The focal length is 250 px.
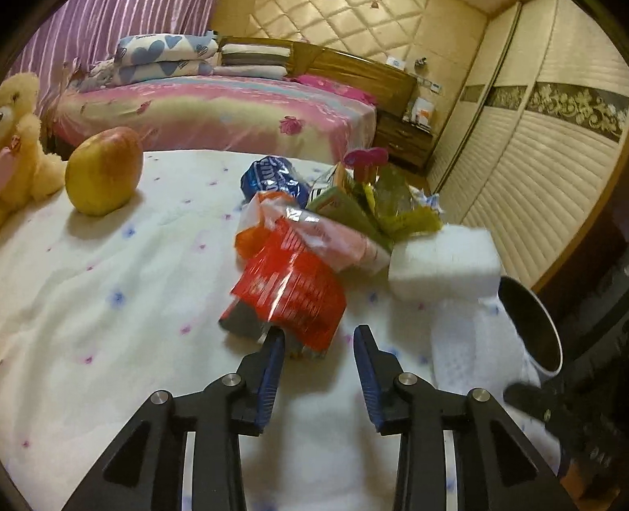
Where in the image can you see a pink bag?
[327,240]

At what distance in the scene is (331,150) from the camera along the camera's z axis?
0.634m

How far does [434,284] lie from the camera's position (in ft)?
0.563

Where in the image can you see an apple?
(104, 171)

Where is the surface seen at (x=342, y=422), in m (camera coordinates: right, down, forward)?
(0.017, 0.104, 0.133)

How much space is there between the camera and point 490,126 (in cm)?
115.4

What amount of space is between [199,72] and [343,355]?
5.898 feet

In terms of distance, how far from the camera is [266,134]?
603 mm

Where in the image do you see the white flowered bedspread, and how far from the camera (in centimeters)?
(114, 296), 15.0 centimeters

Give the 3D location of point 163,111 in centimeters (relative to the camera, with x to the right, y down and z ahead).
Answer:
(-49.9, -48.5, 62.9)

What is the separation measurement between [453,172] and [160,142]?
6.112 feet

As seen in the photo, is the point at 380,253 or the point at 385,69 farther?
the point at 385,69

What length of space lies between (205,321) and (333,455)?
0.405 ft

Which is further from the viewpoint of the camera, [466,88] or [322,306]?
[466,88]

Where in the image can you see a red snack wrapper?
(287, 292)

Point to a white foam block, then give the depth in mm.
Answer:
(444, 260), 170 mm

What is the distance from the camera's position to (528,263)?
0.608 meters

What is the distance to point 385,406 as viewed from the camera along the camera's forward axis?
0.221 feet

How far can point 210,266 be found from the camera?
201 millimetres

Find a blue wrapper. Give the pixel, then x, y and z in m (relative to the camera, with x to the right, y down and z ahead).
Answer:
[271, 177], at (-0.042, -0.076, 0.237)

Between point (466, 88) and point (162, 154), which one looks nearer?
point (162, 154)

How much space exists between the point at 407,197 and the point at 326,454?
0.199 meters

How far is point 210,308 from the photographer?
6.78 inches
